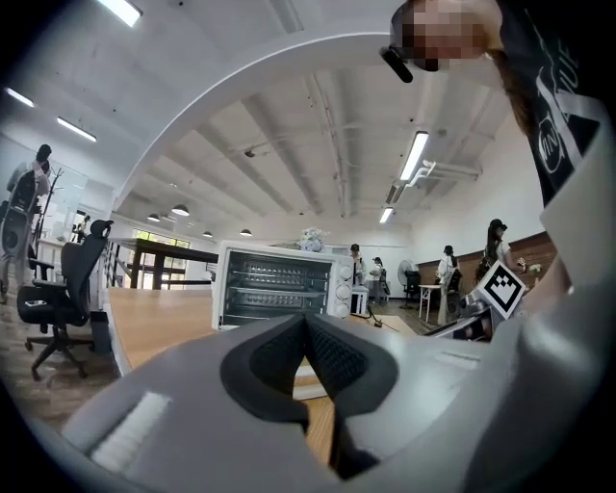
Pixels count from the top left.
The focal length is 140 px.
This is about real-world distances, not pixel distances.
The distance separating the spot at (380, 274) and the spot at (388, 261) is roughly 84cm.
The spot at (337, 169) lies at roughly 327cm from the camera.
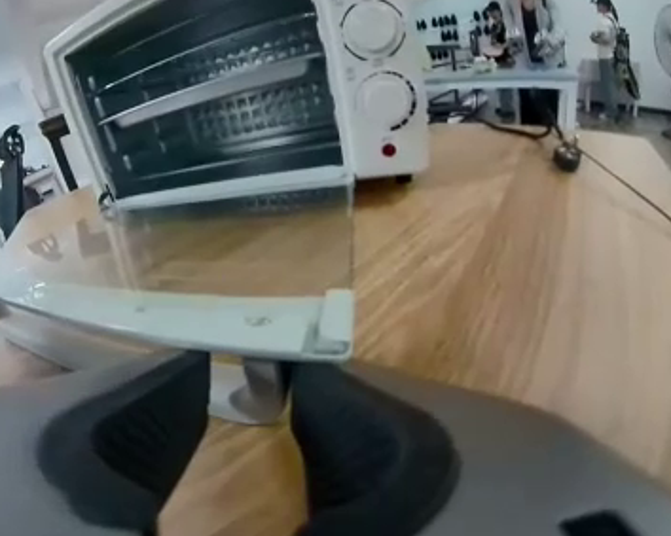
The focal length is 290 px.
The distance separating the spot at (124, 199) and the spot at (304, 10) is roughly 33cm.
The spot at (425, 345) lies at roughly 14cm from the camera.
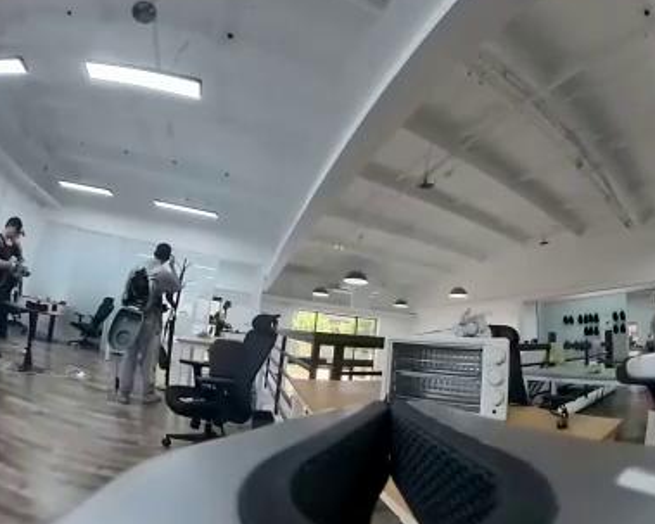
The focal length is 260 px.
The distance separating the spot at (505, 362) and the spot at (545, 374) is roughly 185cm.
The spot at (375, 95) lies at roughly 123cm from the camera.
